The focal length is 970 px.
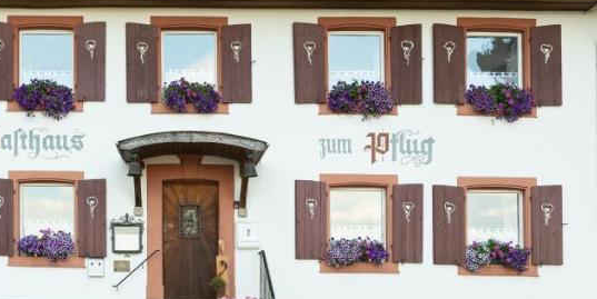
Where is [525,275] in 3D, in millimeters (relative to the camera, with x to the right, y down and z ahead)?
(3117, 1719, 13526)

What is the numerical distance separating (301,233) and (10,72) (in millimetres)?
4614

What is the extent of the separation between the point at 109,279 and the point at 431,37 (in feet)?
18.3

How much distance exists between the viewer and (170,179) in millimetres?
13671

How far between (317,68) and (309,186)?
1.63 m

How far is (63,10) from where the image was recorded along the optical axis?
13.4 meters

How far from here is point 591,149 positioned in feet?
44.4

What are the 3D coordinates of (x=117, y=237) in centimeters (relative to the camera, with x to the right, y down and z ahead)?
(-249, 120, 1331)

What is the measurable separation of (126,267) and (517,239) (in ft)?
17.8

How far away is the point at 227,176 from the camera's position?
13.6m

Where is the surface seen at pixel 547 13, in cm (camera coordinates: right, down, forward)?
(348, -190, 1351)

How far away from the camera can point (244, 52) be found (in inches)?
525

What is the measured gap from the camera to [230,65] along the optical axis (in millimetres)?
13318

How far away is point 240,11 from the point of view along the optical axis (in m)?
13.4

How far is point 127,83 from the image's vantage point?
13317mm

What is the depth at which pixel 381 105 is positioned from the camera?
13.3m

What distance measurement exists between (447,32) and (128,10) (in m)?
4.45

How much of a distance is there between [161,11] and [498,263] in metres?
5.82
